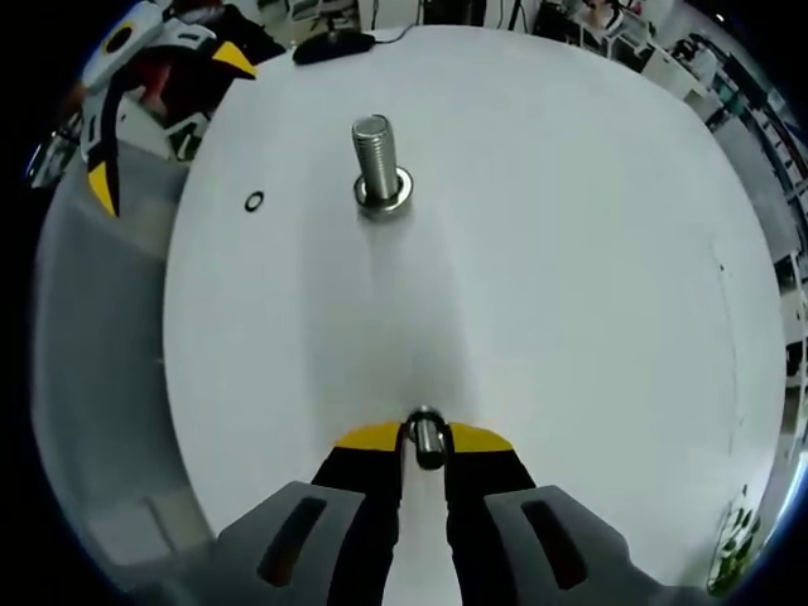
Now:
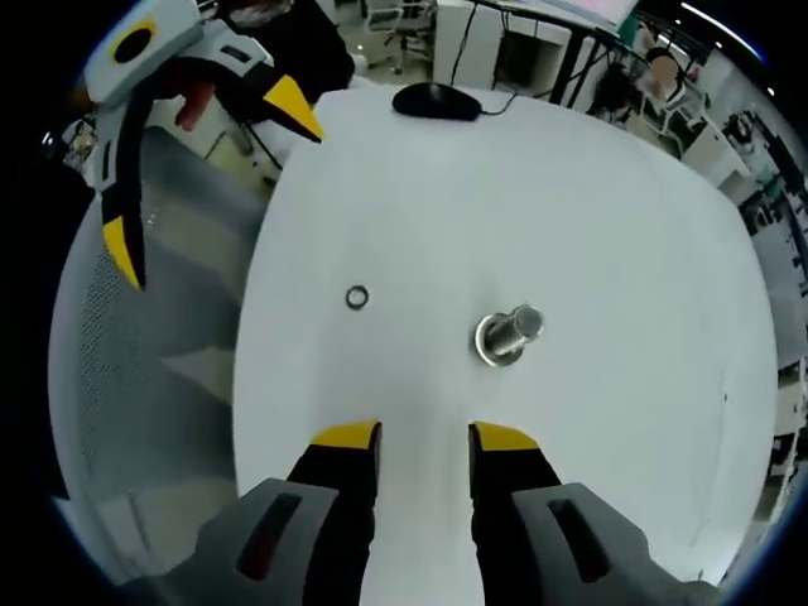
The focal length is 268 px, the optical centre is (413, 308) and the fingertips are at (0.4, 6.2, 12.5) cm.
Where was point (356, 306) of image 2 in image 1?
[252, 208]
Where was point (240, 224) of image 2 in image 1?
[168, 193]
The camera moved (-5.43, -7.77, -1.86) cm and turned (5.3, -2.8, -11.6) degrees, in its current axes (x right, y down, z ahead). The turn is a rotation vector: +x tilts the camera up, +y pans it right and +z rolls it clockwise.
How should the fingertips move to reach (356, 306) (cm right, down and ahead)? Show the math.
Match in image 1: (252, 208)
Lens distortion: too large to triangulate
Depth ≈ 19.8 cm
Right of the camera = (x - centre x) × depth / focal length = (356 - 413) × 19.8 / 268 = -4.2 cm
Down from the camera = (y - centre y) × depth / focal length = (306 - 308) × 19.8 / 268 = -0.1 cm
From the fingertips = (right, down, depth) - fingertips = (-4.2, -0.1, 19.8) - (0.4, 6.2, 12.5) = (-4.6, -6.3, 7.3) cm
Is that point where the fingertips would close? no
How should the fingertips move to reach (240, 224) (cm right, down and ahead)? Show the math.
Match in image 1: (168, 193)
Lens distortion: too large to triangulate
Depth ≈ 22.0 cm
Right of the camera ≈ -17.4 cm
Down from the camera ≈ -8.5 cm
From the fingertips = (right, down, depth) - fingertips = (-17.4, -8.5, 22.0) - (0.4, 6.2, 12.5) = (-17.8, -14.7, 9.5) cm
Is that point where the fingertips would close? no
